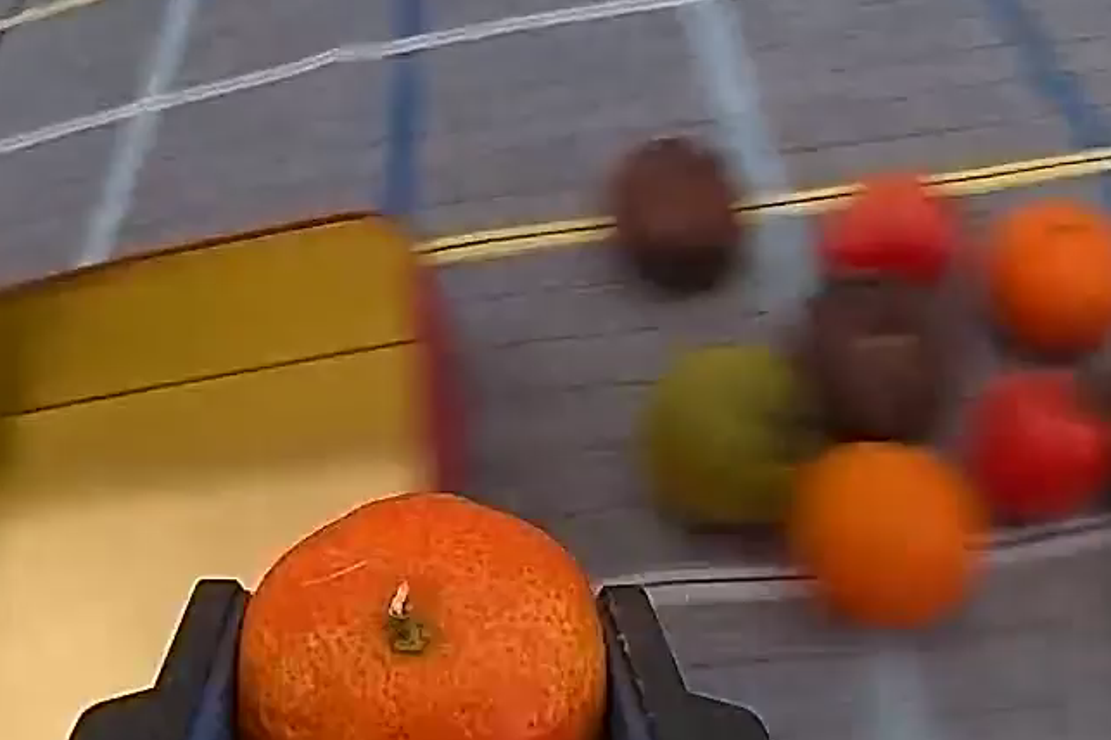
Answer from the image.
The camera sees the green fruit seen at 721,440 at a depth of 0.20m.
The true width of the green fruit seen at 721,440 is 0.03m.
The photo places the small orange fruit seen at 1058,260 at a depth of 0.20m.
